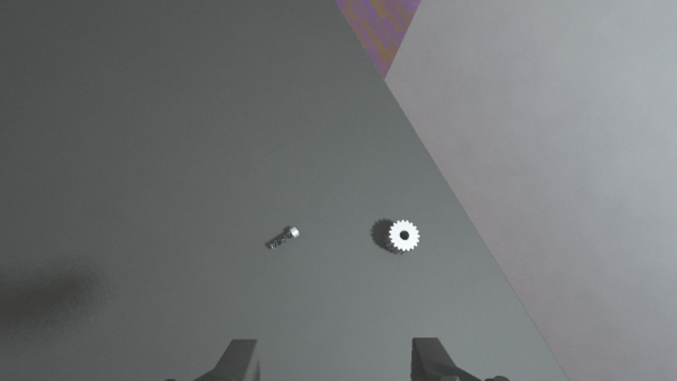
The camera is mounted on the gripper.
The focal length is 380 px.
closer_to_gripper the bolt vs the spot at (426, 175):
the bolt
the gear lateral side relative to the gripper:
right
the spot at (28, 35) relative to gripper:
left 0.298 meters, then up 0.151 meters, then forward 0.282 meters
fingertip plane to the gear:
0.218 meters
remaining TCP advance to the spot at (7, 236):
0.179 meters
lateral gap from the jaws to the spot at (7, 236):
left 0.266 meters
